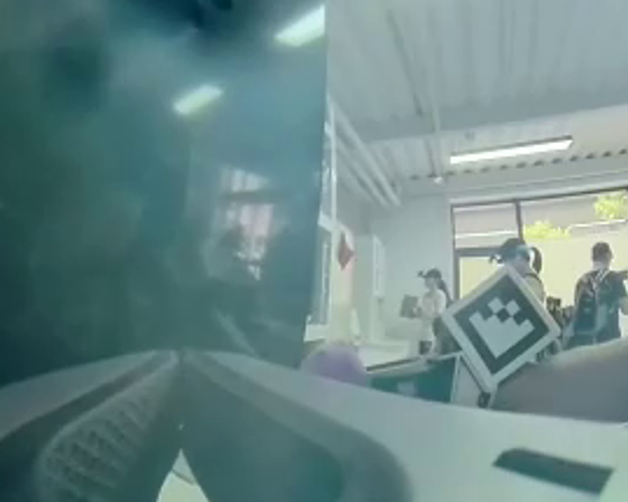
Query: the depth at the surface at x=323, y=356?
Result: Approx. 33.5 centimeters.
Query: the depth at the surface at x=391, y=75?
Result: Approx. 298.7 centimeters.
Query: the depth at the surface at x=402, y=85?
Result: Approx. 314.8 centimeters.
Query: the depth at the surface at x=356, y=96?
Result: Approx. 330.1 centimeters.
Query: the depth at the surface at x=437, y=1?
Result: Approx. 216.0 centimeters.
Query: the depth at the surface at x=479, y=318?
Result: Approx. 26.2 centimeters.
